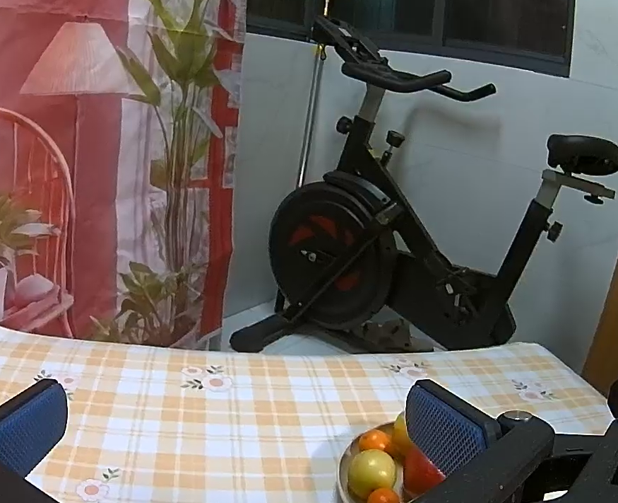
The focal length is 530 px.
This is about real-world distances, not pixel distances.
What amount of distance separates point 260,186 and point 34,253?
1105 mm

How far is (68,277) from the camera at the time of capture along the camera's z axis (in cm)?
84.4

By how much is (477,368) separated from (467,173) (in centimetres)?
103.2

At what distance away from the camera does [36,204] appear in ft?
2.413

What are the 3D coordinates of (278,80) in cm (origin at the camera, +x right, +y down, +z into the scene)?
(-9.4, -58.8, 175.3)

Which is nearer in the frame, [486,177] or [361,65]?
[361,65]

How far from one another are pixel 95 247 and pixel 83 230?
50 millimetres

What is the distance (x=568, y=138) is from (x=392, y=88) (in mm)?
452

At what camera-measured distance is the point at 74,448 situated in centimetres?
45.8

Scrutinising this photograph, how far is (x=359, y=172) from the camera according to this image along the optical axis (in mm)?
1570

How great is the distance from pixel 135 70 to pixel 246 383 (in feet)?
1.924

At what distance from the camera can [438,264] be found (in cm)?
125.1

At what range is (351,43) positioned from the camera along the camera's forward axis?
1.483 metres

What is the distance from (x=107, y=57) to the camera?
0.796 meters

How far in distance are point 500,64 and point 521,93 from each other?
154 mm

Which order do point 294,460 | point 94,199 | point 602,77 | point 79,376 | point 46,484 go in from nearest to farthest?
point 46,484 → point 294,460 → point 79,376 → point 94,199 → point 602,77

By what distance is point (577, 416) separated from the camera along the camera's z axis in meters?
0.613

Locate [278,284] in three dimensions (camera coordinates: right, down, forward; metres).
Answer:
(-0.104, 0.114, 1.811)

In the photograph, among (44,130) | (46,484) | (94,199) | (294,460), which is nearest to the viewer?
(46,484)

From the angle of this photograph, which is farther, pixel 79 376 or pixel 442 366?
pixel 442 366

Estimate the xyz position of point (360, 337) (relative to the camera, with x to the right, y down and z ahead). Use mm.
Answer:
(174, 283, 1733)

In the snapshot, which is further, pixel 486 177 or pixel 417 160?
pixel 417 160

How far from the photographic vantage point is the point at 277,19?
1.824m
